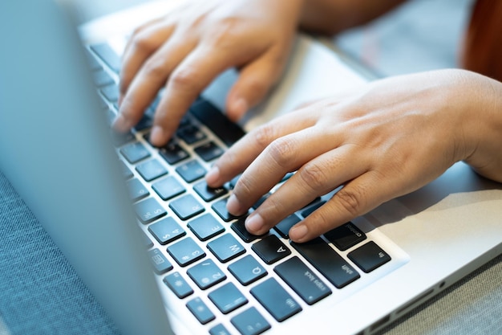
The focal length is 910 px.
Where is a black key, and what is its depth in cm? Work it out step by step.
Pixel: (327, 262)
Edge pixels: (291, 242), (352, 281)
Size in the image = sqrt((352 - 291)**2 + (281 - 242)**2) = 72 px
Real size ~ 3.8 cm
Depth = focal length * real size / size in the image = 910 * 3.8 / 72 = 48.0 cm
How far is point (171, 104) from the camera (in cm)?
57.6
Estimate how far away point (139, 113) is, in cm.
58.2
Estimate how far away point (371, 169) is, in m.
0.501
